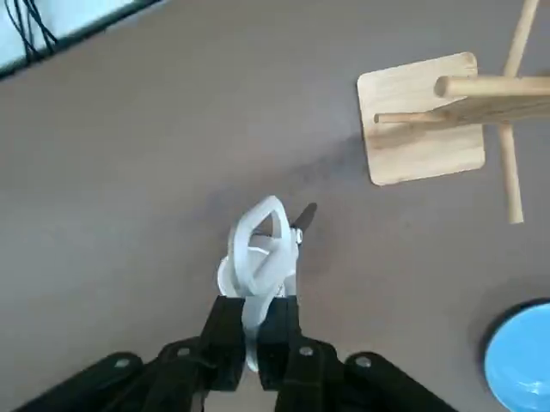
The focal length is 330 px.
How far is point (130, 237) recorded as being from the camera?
1.832 feet

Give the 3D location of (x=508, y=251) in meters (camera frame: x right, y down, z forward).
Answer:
(0.344, 0.062, 0.492)

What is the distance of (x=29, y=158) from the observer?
554mm

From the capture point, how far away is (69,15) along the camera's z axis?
514 mm

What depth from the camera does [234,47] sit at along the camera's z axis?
48.5 centimetres

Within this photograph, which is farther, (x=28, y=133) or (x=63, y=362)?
(x=63, y=362)

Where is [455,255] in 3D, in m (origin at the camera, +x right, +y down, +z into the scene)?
(0.271, 0.070, 0.502)

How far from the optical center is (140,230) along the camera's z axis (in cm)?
55.4

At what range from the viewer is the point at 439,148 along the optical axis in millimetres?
467

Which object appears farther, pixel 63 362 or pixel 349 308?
pixel 63 362

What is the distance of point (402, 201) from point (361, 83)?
182 millimetres

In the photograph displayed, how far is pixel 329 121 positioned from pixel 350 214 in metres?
0.143

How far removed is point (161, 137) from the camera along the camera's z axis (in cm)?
52.2

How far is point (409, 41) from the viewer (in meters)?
0.457

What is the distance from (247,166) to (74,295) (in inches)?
15.54

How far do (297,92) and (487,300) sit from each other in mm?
431

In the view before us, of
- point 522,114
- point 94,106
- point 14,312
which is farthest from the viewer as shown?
point 14,312

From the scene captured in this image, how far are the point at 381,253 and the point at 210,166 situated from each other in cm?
29.8

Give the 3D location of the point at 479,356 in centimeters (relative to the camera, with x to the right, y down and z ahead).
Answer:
(32.3, 23.5, 52.5)

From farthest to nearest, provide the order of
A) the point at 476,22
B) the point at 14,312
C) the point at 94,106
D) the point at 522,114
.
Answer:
the point at 14,312 > the point at 94,106 > the point at 476,22 > the point at 522,114

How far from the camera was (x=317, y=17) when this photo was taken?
1.527 ft

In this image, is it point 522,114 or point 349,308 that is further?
point 349,308

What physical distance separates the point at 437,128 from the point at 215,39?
343 millimetres
